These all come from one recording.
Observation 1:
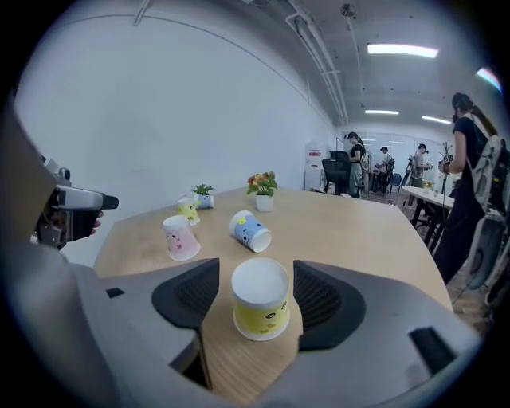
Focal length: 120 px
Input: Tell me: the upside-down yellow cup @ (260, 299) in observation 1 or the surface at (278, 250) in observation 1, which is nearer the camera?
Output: the upside-down yellow cup @ (260, 299) in observation 1
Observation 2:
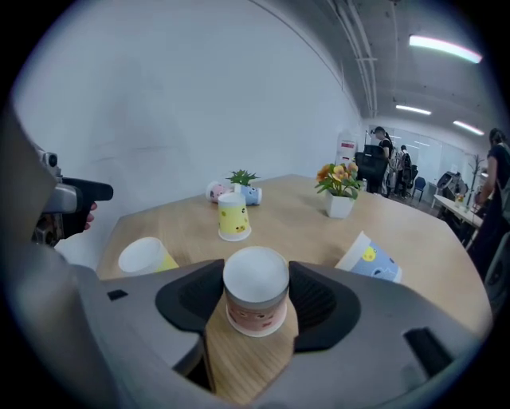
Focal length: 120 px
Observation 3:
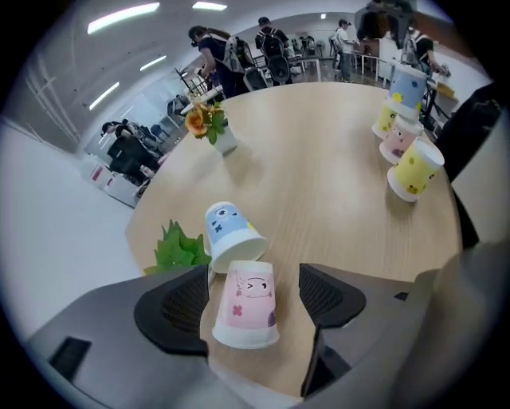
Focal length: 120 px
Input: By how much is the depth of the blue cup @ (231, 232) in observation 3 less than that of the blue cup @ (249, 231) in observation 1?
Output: 11.3cm
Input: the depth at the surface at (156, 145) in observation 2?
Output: about 35.3cm
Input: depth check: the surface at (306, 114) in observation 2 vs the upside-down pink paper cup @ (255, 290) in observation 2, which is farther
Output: the surface at (306, 114) in observation 2
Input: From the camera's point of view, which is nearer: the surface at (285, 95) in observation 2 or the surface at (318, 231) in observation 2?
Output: the surface at (318, 231) in observation 2
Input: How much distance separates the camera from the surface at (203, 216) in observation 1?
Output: about 44.3cm
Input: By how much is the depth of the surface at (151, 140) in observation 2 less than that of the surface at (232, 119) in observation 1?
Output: 49.3cm
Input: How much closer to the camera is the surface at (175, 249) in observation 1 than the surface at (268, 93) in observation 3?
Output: 28.6cm
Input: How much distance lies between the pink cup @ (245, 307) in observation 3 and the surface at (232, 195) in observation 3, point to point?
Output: about 19.6cm
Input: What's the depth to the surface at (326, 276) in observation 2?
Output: about 6.1cm
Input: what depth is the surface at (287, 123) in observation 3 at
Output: about 30.3cm
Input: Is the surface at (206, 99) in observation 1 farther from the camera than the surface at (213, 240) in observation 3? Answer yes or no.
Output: yes
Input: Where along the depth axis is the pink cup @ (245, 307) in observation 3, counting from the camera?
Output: about 9.5cm
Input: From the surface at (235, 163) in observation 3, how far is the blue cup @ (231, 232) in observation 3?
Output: about 21.0cm
